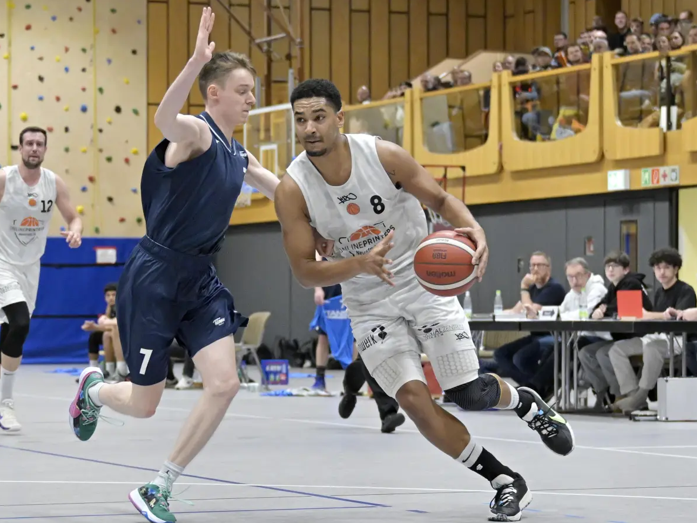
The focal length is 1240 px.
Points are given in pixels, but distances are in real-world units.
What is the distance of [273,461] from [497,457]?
1.35 m

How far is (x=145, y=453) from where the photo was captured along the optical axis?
24.9ft

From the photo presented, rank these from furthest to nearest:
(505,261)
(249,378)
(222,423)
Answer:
(505,261)
(249,378)
(222,423)

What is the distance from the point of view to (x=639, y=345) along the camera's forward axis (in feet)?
35.8

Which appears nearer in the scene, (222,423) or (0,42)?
(222,423)

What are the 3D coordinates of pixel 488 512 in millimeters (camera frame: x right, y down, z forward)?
(584, 1045, 5199)

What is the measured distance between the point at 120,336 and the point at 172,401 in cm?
764

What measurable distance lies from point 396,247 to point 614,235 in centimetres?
1220

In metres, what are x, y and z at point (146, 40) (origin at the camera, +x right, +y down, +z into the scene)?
(-3.89, -4.25, 23.90)

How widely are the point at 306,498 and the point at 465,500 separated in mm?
710

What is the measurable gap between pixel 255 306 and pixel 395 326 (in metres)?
18.6

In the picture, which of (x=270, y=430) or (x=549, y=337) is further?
(x=549, y=337)

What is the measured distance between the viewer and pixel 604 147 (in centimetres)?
1664

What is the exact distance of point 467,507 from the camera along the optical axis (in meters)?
5.35

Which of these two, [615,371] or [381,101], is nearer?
[615,371]

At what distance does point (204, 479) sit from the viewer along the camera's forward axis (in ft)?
20.6

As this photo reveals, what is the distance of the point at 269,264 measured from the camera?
2328 centimetres

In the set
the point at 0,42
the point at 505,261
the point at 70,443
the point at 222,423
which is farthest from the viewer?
the point at 0,42

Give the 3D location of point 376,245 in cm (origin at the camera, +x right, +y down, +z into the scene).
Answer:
(11, -7, 513)

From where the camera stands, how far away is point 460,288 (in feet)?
16.2

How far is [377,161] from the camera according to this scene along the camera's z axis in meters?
5.15

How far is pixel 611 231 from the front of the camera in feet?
55.9

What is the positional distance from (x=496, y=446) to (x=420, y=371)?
3057mm
